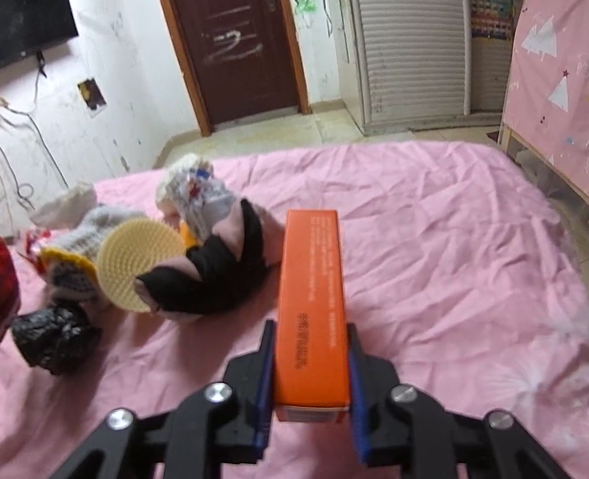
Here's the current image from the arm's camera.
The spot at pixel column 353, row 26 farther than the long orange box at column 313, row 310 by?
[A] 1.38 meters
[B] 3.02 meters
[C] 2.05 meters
A
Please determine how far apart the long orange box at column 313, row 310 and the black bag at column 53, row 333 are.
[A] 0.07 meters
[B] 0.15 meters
B
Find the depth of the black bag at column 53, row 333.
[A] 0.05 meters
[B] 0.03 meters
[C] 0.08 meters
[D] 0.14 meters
D
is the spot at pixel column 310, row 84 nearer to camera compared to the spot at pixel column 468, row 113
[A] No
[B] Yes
A
